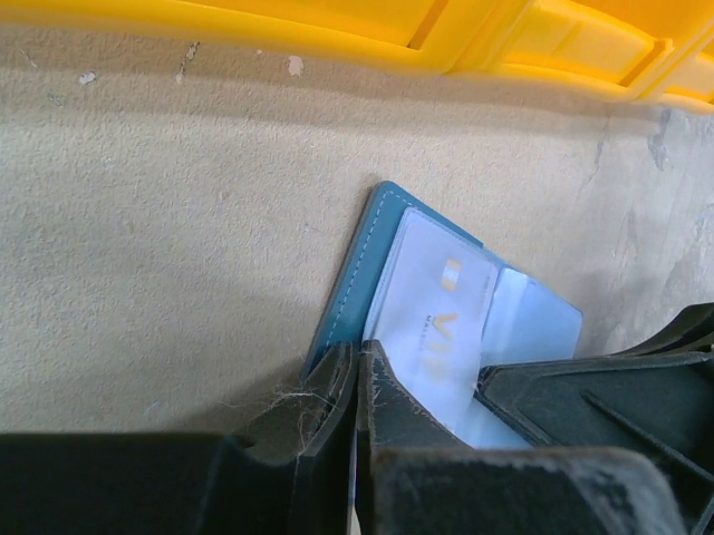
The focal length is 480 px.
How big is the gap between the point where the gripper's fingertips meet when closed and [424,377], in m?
0.036

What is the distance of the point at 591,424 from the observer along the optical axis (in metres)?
0.166

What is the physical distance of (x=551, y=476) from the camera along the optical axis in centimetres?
3.0

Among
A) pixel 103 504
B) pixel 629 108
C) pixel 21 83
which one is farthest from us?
pixel 629 108

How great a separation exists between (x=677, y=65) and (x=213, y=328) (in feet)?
0.679

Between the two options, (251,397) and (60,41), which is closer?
(60,41)

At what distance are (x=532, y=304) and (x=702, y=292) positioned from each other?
0.280m

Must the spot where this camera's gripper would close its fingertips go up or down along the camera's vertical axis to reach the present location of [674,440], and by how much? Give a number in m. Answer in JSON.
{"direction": "down", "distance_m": 0.035}

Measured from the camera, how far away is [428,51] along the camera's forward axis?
0.395 feet

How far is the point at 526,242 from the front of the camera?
0.708 feet

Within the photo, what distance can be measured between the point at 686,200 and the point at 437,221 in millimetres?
281

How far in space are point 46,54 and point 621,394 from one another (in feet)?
0.639

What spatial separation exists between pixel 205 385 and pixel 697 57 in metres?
0.246

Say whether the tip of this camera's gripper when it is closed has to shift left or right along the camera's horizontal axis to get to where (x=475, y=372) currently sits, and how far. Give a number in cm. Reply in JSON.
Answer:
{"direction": "right", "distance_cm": 4.7}

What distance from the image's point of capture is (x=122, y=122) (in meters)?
0.111

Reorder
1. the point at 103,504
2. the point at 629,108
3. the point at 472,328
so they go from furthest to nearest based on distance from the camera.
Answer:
1. the point at 629,108
2. the point at 472,328
3. the point at 103,504

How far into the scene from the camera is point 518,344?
0.206 m

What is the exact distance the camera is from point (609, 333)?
0.923 ft

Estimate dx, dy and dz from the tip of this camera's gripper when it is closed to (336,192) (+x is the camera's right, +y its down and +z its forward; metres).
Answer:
(-0.007, -0.050, 0.000)

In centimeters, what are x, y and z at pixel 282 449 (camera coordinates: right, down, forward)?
(-1.1, 2.6, 6.9)

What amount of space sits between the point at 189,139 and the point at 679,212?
0.354 metres

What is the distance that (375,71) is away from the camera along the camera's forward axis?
0.504 feet

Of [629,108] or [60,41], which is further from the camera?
[629,108]

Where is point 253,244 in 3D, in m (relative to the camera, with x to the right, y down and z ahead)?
(-0.028, -0.006, 0.134)

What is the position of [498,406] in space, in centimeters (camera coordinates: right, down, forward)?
(5.2, 5.1, 17.2)

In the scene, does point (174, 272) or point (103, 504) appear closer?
point (103, 504)

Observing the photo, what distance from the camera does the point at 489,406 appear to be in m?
0.176
